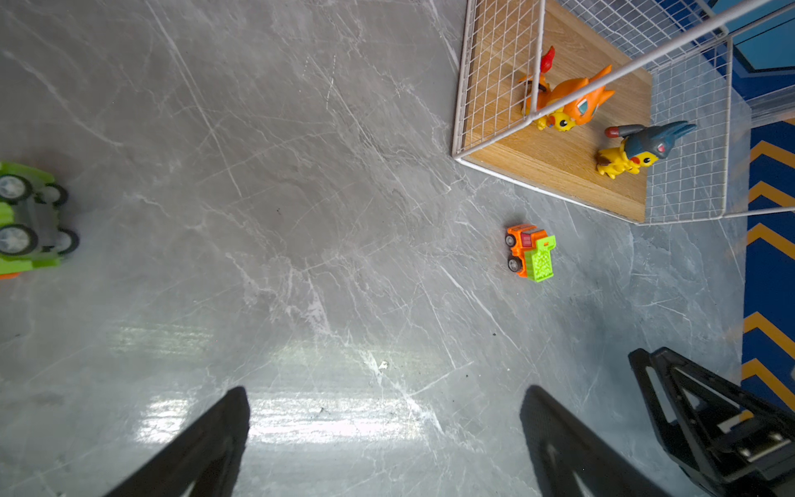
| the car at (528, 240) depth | 0.260 m |
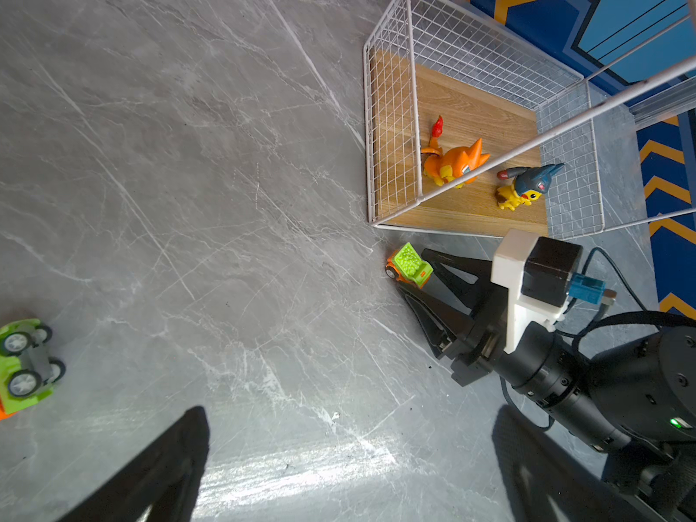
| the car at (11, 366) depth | 0.165 m |
